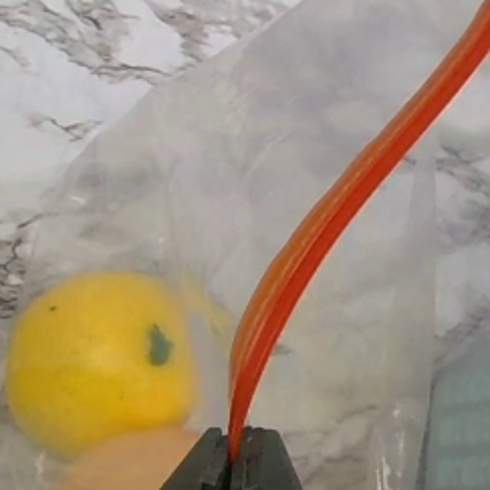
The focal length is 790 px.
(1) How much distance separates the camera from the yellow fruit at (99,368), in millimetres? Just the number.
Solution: 295
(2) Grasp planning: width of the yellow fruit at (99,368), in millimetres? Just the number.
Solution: 72
